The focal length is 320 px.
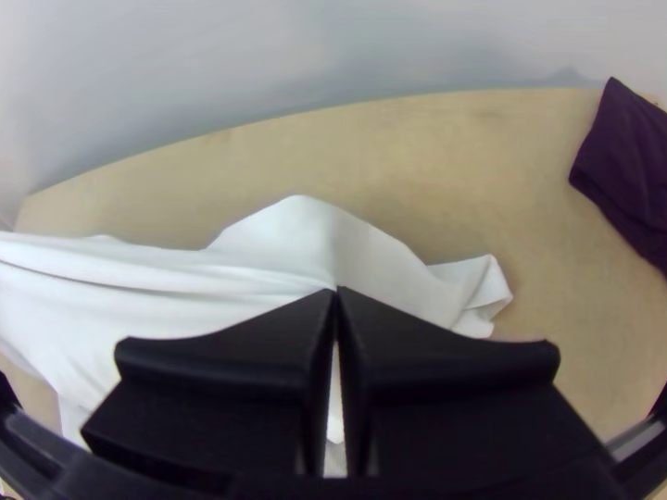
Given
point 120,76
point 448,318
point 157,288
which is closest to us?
point 448,318

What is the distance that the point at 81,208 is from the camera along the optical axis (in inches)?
12.62

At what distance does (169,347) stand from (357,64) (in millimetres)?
356

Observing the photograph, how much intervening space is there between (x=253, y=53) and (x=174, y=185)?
16.7 cm

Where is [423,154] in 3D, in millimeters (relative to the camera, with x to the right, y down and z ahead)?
(82, -86, 270)

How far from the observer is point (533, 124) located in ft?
0.871

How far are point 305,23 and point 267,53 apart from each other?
5.4 centimetres

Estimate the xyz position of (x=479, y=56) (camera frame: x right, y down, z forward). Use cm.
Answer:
(18.2, -23.5, 30.8)

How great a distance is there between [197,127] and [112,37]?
0.558 ft

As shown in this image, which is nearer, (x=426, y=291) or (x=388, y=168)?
(x=426, y=291)

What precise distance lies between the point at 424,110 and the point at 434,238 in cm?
14.1

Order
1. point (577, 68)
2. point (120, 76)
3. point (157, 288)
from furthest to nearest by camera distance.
point (577, 68) > point (120, 76) > point (157, 288)

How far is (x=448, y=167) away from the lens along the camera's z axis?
262 millimetres

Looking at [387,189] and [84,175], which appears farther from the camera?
[84,175]

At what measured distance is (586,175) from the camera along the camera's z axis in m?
0.198

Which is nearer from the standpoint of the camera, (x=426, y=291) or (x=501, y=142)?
(x=426, y=291)

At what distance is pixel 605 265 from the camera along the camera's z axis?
202 mm

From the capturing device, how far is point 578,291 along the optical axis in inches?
7.94

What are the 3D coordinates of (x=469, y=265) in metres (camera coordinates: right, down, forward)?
(0.099, 0.013, 0.220)

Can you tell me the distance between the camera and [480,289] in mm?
212

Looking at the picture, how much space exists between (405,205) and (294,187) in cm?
9.9

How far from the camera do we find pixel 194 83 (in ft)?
1.010

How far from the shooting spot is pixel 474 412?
0.037 metres
